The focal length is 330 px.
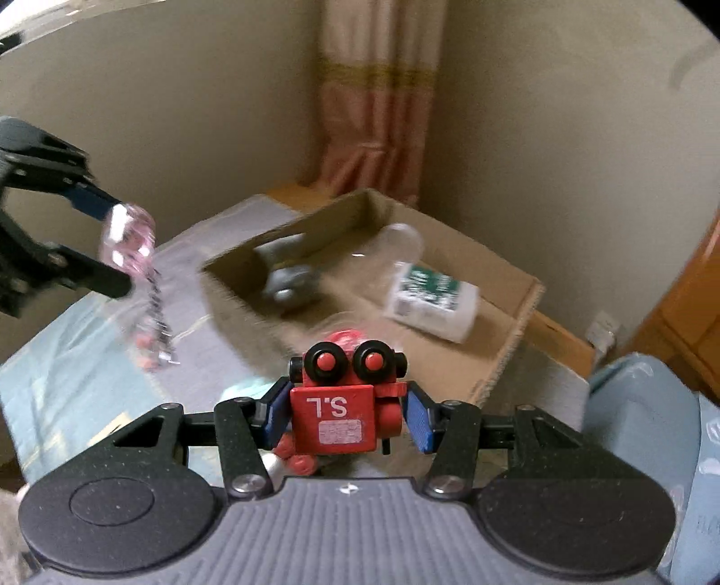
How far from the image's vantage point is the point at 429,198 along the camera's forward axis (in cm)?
98.4

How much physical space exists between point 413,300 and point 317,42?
2.076 feet

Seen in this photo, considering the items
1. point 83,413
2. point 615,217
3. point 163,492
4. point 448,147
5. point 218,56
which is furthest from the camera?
point 448,147

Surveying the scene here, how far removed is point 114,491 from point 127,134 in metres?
0.612

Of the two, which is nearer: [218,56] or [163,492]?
[163,492]

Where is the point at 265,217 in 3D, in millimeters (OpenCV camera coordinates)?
(-119, -133, 466)

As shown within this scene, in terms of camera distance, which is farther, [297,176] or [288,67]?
[297,176]

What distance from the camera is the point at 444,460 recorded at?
0.066 metres

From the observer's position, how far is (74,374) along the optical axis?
0.265 m

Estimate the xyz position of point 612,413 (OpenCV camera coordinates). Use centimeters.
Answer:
(48.8, 19.2, 45.4)

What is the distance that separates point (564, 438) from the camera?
7.1 cm

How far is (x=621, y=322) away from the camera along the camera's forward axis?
698mm

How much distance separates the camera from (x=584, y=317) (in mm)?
786

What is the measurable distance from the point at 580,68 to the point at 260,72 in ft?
2.312

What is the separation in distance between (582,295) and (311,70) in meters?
0.891

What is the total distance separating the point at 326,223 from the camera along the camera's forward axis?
39.0 centimetres

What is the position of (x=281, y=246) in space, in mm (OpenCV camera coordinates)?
(-61, -57, 298)

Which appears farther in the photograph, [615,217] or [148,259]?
[615,217]

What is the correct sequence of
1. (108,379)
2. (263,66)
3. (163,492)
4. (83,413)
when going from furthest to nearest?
(263,66), (108,379), (83,413), (163,492)

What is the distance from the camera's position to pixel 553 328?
381 mm

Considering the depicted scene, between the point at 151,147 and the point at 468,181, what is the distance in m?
0.793

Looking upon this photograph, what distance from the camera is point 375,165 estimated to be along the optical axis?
678mm

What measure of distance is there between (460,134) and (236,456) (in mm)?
947
